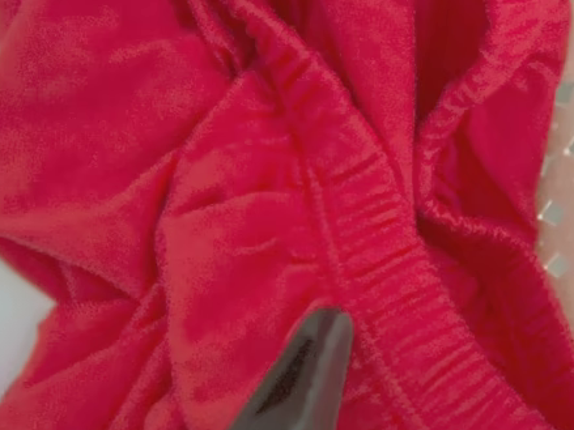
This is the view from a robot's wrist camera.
**Depth reading at the point at 183,148 (centimeters)? Leave out the unit.**
12.7

**Which one is more in the foreground, the point at 191,327 or the point at 501,322?**
point at 191,327

**What depth would a depth sensor at the camera report for the point at 517,110 (centimeters)? Leave out the unit.**
12.7

**distance the point at 451,349 and the point at 475,226
Measure in centimeters. Leave out the unit.**
4.3

**Camera-to-point at 475,226 range (centimeters)? Leave out the unit.**
13.2

**What's the depth of the point at 311,237 in this frame (centimeters)? Leave out the unit.**
11.6

**i need the depth for the point at 451,349
Measure in centimeters. Leave out the unit.**
9.6

